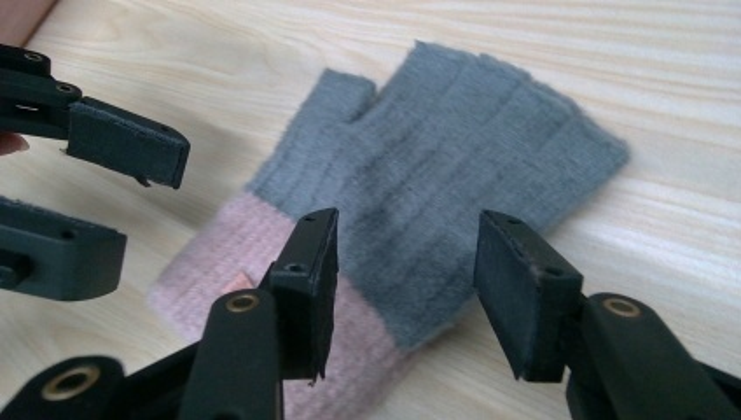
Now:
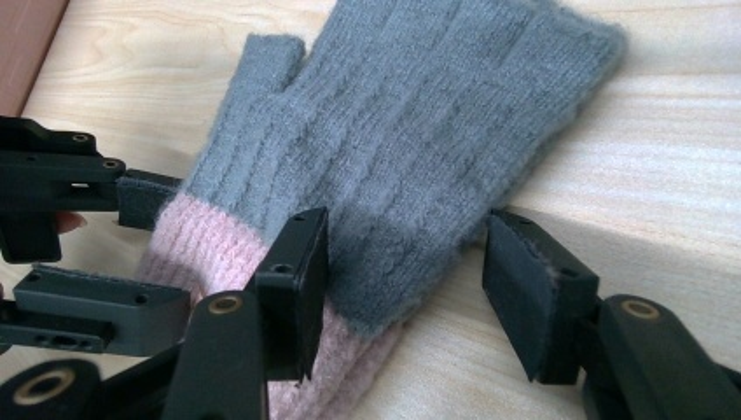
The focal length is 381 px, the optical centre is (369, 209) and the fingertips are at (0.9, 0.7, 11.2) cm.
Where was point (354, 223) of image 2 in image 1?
[401, 252]
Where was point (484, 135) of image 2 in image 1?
[520, 202]
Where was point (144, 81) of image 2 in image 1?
[170, 73]
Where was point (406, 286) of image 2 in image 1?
[444, 312]
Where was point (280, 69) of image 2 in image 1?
[352, 104]
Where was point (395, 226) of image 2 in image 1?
[439, 261]
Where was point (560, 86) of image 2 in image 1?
[583, 177]
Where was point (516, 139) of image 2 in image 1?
[544, 210]
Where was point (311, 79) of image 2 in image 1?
[379, 120]
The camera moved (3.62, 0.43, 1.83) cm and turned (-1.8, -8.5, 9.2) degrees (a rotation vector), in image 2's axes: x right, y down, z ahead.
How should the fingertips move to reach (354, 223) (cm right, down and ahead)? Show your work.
Match in image 1: (401, 252)
Lens distortion: small
Without the rotation = (401, 252) rotated by (1.8, 8.5, -9.2) degrees = (464, 230)
Shift in x = 464 − 354 = 110 px
Pixels from centre = 464 − 369 = 95 px
Depth = (focal length × move right − pixels from centre × move ahead) / shift = (381 × 3.62 − 95 × 1.83) / 110 = (1379.22 − 173.85) / 110 = 1205.37 / 110 = 11.0 cm
Right of the camera = (x − centre x) × depth / focal length = (354 − 369) × 11.0 / 381 = -0.4 cm
Down from the camera = (y − centre y) × depth / focal length = (223 − 209) × 11.0 / 381 = 0.4 cm
Offset = (right, down, depth) − fingertips = (-0.4, 0.4, 11.0) − (0.9, 0.7, 11.2) = (-1.3, -0.3, -0.2) cm
Between the fingers? yes
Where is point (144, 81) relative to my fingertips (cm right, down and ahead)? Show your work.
Match in image 1: (170, 73)
Lens distortion: small
Without the rotation = (170, 73) rotated by (1.8, 8.5, -9.2) degrees = (217, 96)
Shift in x = 217 − 144 = 73 px
Pixels from centre = 217 − 369 = -152 px
Depth = (focal length × move right − pixels from centre × move ahead) / shift = (381 × 3.62 − (-152) × 1.83) / 73 = (1379.22 − (-278.16)) / 73 = 1657.38 / 73 = 22.7 cm
Right of the camera ≈ -13.6 cm
Down from the camera ≈ -7.7 cm
Offset = (right, down, depth) − fingertips = (-13.6, -7.7, 22.7) − (0.9, 0.7, 11.2) = (-14.5, -8.4, 11.5) cm
Between the fingers? no
